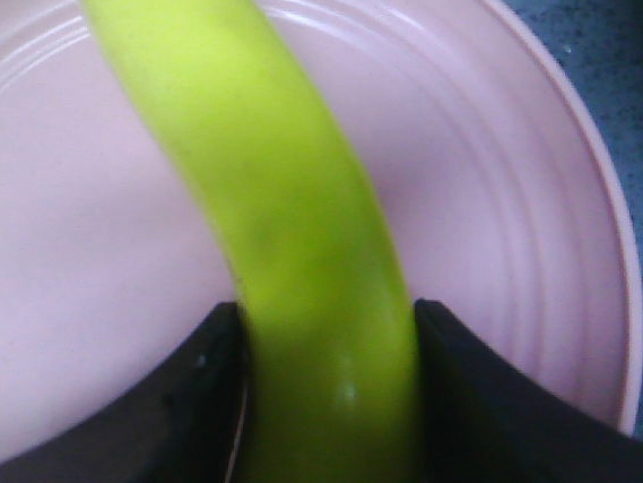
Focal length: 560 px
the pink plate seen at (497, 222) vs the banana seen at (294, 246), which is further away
the pink plate
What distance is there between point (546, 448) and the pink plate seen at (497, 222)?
8.4 cm
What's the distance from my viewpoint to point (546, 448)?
6.4 cm
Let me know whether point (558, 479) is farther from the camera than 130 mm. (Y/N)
N
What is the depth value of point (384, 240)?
11.3 cm
